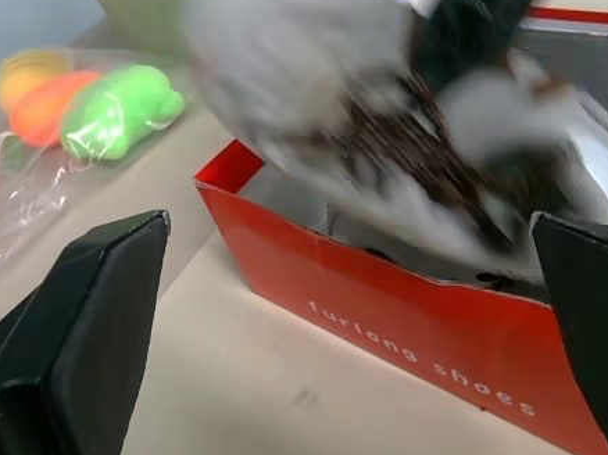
Guess how far the spot at pixel (399, 326) is from the lens. Use mm. 215
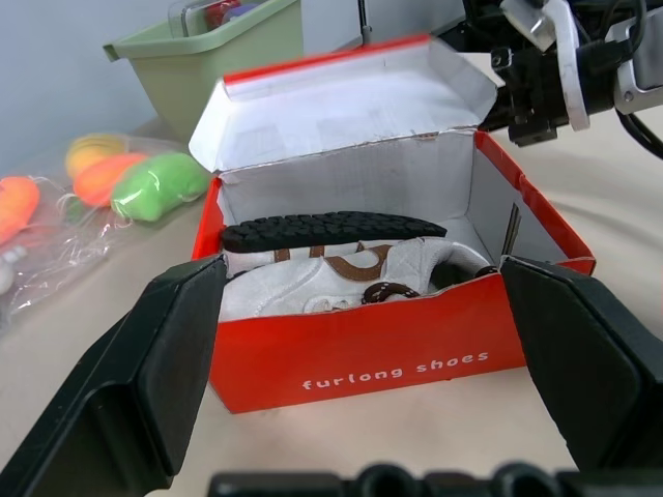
Guess how far the spot at pixel (407, 315) is from the lens. Use mm. 188
